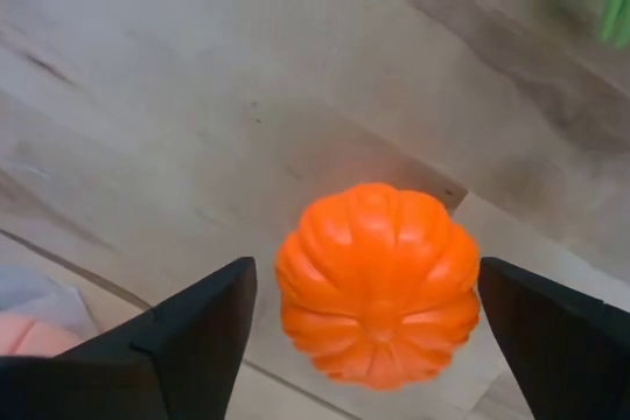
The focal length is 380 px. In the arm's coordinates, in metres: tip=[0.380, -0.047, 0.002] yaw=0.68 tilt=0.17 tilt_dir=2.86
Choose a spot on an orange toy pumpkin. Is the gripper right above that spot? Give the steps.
Orange toy pumpkin: at (379, 258)
Spot straight below the gripper: (378, 273)
Offset right in the picture: about -0.001 m
Offset up in the picture: about 0.013 m
Picture right, in the arm's axes = (cos(yaw), sin(yaw)) = (cos(0.68), sin(0.68)) = (0.778, 0.629)
Picture up, in the arm's axes = (-sin(yaw), cos(yaw)) = (-0.629, 0.778)
Move = offset right * picture right + offset up * picture up = -0.001 * (0.778, 0.629) + 0.013 * (-0.629, 0.778) = (-0.009, 0.009) m
Target = tip + move = (0.380, -0.047) + (-0.009, 0.009) = (0.371, -0.038) m
Distance to move = sqrt((-0.009)^2 + 0.009^2) = 0.013 m
Lined up (within 0.02 m)? 0.013 < 0.02, so yes
